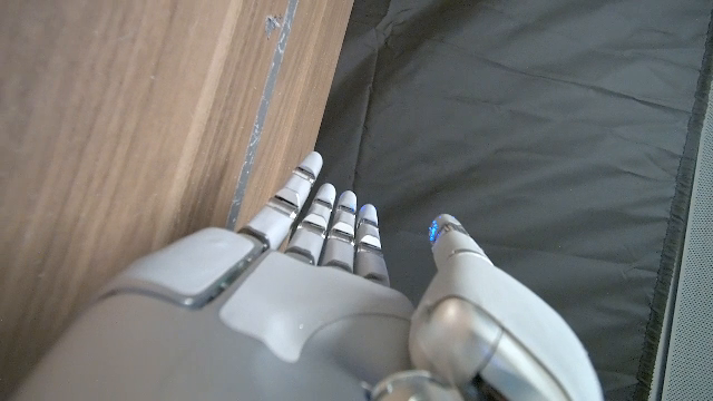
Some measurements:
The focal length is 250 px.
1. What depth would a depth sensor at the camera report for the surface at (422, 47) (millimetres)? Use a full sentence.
Measured from the camera, the surface at (422, 47) is 532 mm away.
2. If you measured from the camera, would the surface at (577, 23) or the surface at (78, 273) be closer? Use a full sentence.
In this photo, of the surface at (577, 23) and the surface at (78, 273), the one closer to the camera is the surface at (78, 273).
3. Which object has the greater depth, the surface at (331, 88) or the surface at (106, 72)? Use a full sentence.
Comparing how far the surface at (331, 88) and the surface at (106, 72) are from the camera, the farther is the surface at (331, 88).
